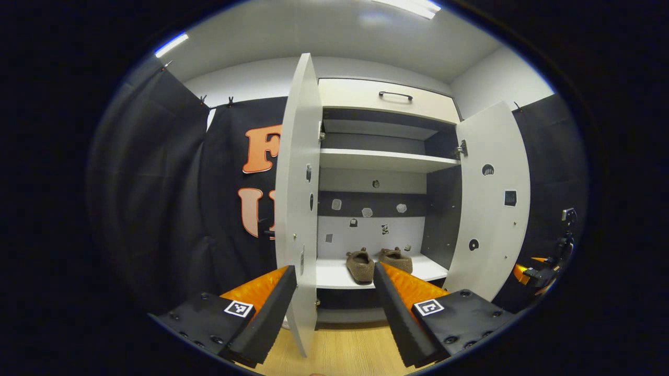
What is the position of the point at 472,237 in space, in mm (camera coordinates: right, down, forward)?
(425, 167, 362)

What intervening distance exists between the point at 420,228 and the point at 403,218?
0.406 feet

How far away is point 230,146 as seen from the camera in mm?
918

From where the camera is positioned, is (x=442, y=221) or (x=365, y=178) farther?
(x=365, y=178)

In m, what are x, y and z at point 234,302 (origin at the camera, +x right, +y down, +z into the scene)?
(-0.059, 0.075, 0.063)

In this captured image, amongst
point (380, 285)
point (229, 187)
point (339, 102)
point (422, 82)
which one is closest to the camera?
point (380, 285)

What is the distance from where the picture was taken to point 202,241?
0.72 m

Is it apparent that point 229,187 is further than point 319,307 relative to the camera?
Yes

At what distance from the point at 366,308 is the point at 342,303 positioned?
0.11 meters

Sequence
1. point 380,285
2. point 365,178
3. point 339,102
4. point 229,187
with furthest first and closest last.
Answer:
point 229,187 > point 365,178 > point 339,102 > point 380,285

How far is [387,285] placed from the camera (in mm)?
100

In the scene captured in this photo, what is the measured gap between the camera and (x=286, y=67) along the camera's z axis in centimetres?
104.6

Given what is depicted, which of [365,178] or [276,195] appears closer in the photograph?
[276,195]

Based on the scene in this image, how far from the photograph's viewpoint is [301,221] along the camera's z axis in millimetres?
255

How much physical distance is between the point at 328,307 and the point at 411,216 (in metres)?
0.59

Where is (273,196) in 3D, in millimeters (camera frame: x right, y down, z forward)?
(-342, 39, 896)

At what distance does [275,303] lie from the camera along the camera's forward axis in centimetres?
8.0

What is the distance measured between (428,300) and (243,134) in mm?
1188

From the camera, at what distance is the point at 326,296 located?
23.65 inches

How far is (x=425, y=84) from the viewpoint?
3.889 ft

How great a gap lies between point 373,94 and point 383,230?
25.04 inches

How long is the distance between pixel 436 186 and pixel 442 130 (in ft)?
0.90

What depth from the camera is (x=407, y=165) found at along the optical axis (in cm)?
59.4
